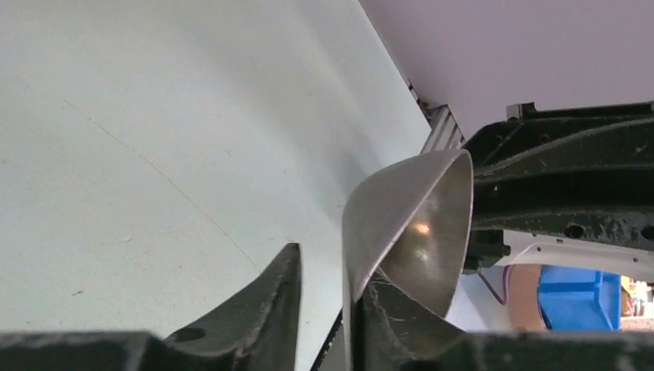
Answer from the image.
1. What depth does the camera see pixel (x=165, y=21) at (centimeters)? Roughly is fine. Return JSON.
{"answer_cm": 41}
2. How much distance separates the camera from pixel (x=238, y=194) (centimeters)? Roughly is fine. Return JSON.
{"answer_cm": 43}
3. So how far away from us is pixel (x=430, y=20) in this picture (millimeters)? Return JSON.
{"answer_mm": 703}
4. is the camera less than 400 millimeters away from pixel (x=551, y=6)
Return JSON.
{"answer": false}
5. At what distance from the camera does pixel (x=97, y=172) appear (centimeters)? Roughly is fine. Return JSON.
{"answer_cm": 34}
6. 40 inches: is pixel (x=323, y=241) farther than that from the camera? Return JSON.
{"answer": false}
